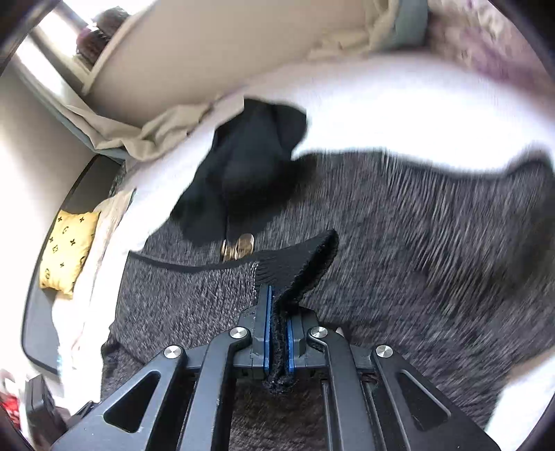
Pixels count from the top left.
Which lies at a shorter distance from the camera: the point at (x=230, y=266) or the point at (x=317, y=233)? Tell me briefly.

The point at (x=317, y=233), it seems.

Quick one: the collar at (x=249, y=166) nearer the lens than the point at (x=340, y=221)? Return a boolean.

false

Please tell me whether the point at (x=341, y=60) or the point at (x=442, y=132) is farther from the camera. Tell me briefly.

The point at (x=341, y=60) is farther.

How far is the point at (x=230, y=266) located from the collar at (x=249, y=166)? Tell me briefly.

My estimate is 0.111m.

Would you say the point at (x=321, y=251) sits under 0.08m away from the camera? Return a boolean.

false

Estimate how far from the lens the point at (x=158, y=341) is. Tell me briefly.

That's 0.212m.

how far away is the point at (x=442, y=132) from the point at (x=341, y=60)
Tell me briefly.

That's roughly 0.375m.

